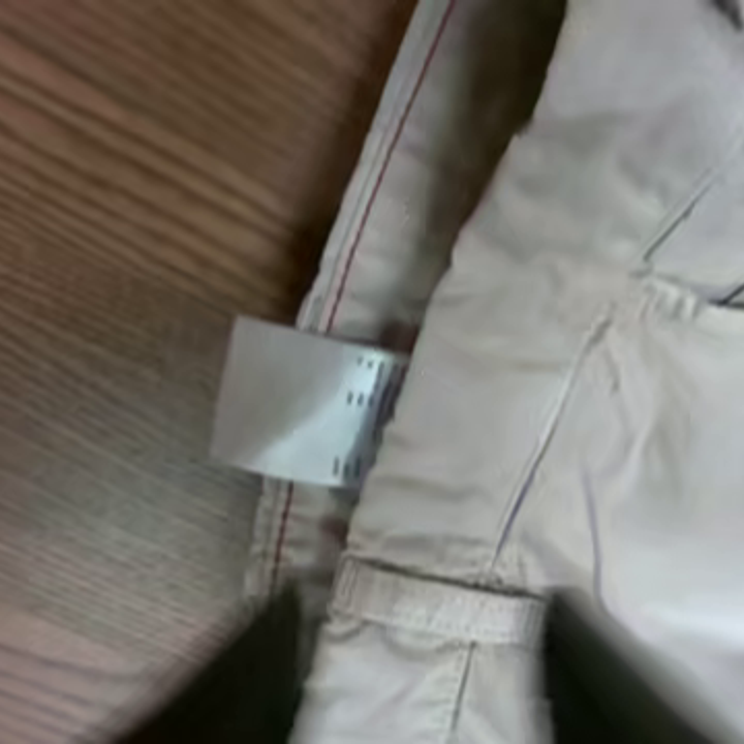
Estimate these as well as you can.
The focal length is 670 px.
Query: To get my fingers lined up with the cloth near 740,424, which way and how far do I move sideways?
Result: right by 108 mm
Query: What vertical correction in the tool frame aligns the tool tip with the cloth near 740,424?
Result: down by 45 mm
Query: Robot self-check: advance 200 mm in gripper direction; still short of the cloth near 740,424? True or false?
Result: false
